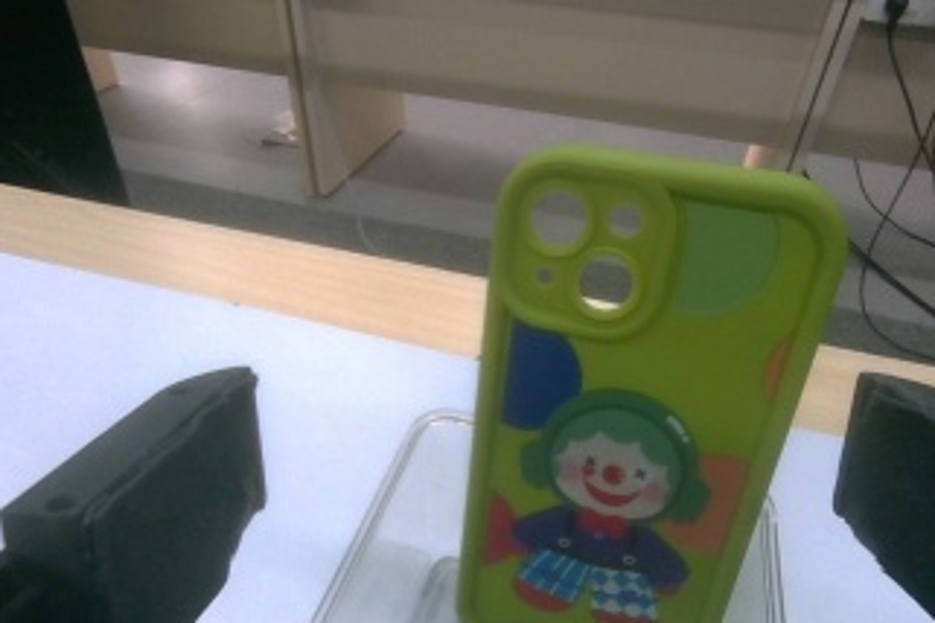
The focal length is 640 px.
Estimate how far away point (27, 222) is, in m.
0.436
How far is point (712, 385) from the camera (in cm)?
14.9
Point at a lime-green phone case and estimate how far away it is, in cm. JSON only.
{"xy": [653, 438], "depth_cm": 15.8}
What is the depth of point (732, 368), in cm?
14.6
